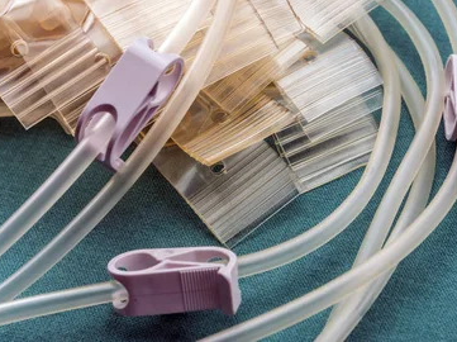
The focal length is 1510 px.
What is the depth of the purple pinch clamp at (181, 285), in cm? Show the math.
Opposite edges: (107, 270), (237, 268)
Physical size ~ 3.0 cm
Size in the image = sqrt((237 - 107)**2 + (270 - 268)**2) = 130 px
Distance = focal length * physical size / size in the image = 1510 * 3.0 / 130 = 34.8 cm
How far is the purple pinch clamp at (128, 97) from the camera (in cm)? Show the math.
Opposite edges: (174, 54), (99, 159)
Physical size ~ 3.0 cm
Size in the image = sqrt((174 - 99)**2 + (159 - 54)**2) = 129 px
Distance = focal length * physical size / size in the image = 1510 * 3.0 / 129 = 35.1 cm
